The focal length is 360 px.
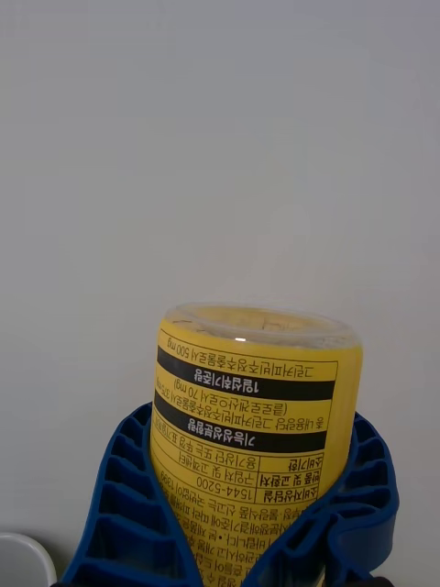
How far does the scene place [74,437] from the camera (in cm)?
26.0

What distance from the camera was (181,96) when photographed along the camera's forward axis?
0.21 meters

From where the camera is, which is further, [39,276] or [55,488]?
[55,488]

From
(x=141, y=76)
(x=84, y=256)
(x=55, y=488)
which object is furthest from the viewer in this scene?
(x=55, y=488)

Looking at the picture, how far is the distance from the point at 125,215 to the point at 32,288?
83mm

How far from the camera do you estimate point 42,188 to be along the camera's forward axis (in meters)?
0.23

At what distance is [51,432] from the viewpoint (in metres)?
0.26

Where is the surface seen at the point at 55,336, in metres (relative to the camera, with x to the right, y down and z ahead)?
(-0.111, 0.029, 0.245)

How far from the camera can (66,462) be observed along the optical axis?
270mm

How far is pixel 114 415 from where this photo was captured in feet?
0.82

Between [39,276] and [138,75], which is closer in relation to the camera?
[138,75]

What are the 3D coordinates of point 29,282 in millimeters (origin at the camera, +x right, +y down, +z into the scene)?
(-127, -8, 241)

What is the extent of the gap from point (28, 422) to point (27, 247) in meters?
0.13

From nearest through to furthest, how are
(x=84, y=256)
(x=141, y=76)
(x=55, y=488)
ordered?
(x=141, y=76) < (x=84, y=256) < (x=55, y=488)

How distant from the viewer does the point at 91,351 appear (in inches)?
9.59

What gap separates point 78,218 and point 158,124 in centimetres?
7.7

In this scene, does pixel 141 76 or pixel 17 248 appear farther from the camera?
pixel 17 248

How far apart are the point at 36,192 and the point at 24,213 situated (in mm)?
16

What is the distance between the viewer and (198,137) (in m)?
0.21

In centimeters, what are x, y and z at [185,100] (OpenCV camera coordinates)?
(-1.9, -11.2, 20.7)

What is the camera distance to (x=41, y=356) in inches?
9.80

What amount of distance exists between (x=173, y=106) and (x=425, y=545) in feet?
1.02
